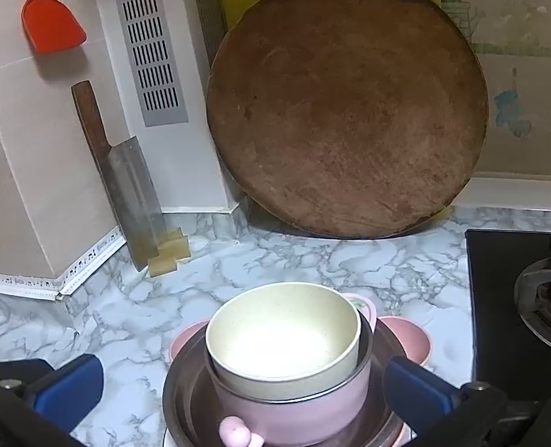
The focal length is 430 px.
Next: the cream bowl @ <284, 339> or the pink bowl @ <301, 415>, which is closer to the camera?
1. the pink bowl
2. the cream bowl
1

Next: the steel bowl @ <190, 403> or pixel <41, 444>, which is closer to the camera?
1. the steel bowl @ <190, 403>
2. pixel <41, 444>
2

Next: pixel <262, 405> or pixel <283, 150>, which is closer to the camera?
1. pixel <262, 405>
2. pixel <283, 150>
1

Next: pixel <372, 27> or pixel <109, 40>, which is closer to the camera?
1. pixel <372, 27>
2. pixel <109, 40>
1

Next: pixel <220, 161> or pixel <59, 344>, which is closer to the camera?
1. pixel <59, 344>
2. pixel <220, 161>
1

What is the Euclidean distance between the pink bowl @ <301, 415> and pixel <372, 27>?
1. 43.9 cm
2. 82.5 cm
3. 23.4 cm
1

